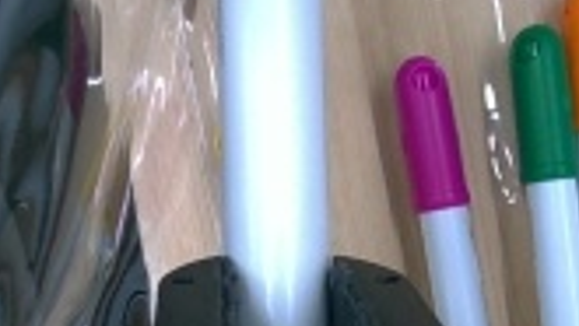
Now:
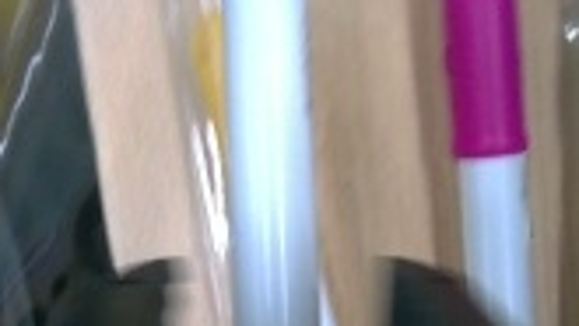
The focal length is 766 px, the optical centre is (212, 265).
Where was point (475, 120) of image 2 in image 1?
[428, 183]
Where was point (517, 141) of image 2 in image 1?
[461, 197]
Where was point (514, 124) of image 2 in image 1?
[457, 184]
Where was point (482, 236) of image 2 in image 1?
[443, 269]
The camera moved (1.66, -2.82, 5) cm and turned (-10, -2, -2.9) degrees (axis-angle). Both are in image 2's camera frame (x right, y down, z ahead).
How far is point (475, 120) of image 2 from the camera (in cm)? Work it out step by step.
Same point in image 1: (428, 183)
Lens distortion: small
With the camera's turn undone = (428, 183) rotated by (10, 2, 2.9) degrees = (473, 55)
Disparity in y = 55 - 120 = -65 px
Pixels from centre = 55 - 265 = -210 px
Depth = (focal length * move down - pixels from centre * move ahead) / disparity = (766 * (-2.82) - (-210) * 5) / (-65) = (-2160.12 - (-1050)) / (-65) = -1110.12 / (-65) = 17.1 cm
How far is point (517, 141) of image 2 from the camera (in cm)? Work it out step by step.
Same point in image 1: (461, 197)
Lens distortion: small
With the camera's turn undone = (461, 197) rotated by (10, 2, 2.9) degrees = (506, 71)
Disparity in y = 71 - 141 = -70 px
Pixels from centre = 71 - 265 = -194 px
Depth = (focal length * move down - pixels from centre * move ahead) / disparity = (766 * (-2.82) - (-194) * 5) / (-70) = (-2160.12 - (-970)) / (-70) = -1190.12 / (-70) = 17.0 cm
